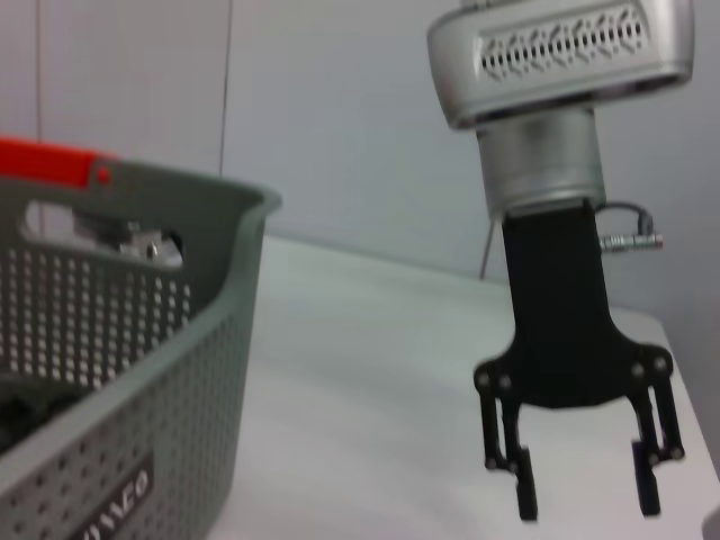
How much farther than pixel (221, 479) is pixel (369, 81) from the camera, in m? approx. 0.484 metres
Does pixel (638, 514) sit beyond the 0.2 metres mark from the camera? yes
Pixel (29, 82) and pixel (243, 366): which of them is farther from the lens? pixel (29, 82)
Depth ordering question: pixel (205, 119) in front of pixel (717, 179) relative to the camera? no
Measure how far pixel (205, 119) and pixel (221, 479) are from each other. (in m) approx. 0.648 metres
